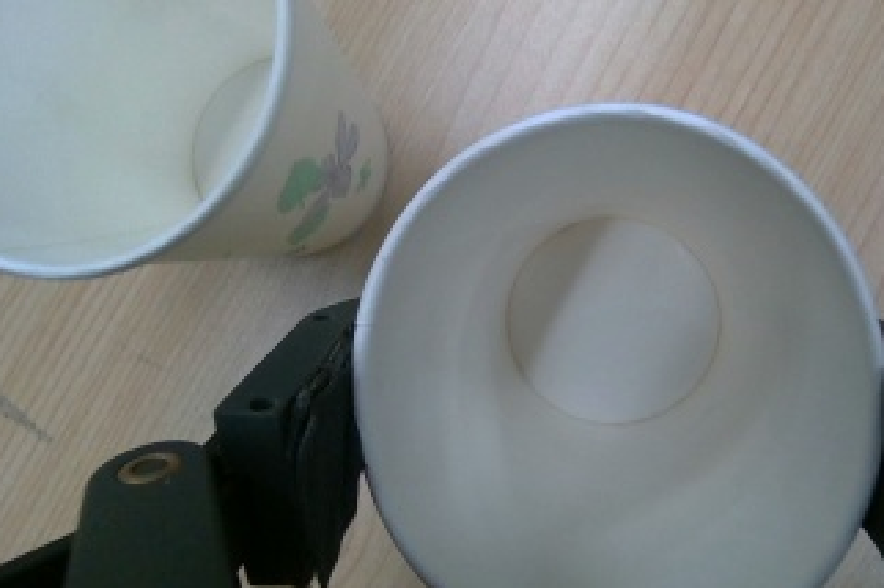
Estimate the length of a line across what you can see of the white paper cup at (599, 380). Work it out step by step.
Physical span ≈ 7.1 cm
Edges: (355, 380), (882, 380)
Span in pixels = 882 - 355 = 527 px
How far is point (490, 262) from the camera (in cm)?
11.6
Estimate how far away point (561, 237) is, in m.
0.138
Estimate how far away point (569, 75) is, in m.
0.156
